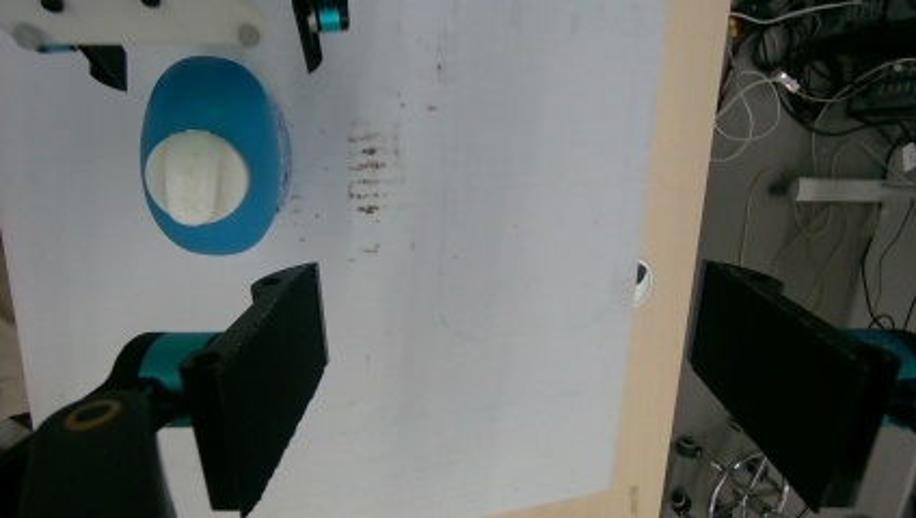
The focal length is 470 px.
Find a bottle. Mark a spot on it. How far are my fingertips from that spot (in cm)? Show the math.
Where the fingertips would meet: pixel (494, 285), depth ~ 11.2 cm
Bottle: pixel (217, 171), depth ~ 16.5 cm
Forward = object depth - fingertip depth = 16.5 - 11.2 = 5.3 cm
Right of the fingertips ~ -9.4 cm
Down from the fingertips ~ -3.7 cm
Distance = sqrt(forward**2 + right**2 + down**2) = sqrt(5.3**2 + (-9.4)**2 + (-3.7)**2) = 11.4 cm
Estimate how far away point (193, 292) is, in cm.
35.0
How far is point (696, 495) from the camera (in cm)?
157.4
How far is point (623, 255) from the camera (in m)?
0.461
